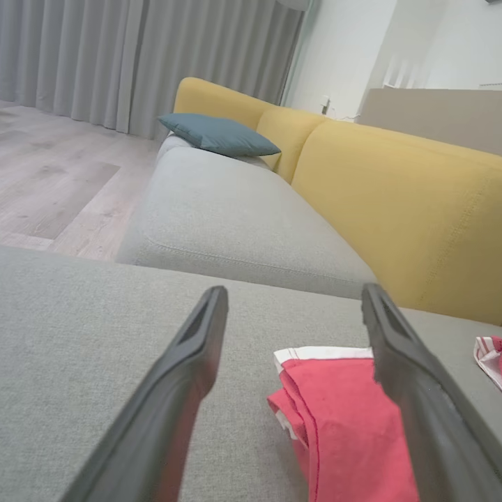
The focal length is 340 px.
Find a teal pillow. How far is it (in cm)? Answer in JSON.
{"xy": [216, 134], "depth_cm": 162.1}
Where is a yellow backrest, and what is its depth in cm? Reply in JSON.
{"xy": [445, 213], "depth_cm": 71.9}
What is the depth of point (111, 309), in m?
0.338
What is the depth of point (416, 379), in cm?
7.2
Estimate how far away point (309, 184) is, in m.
1.467
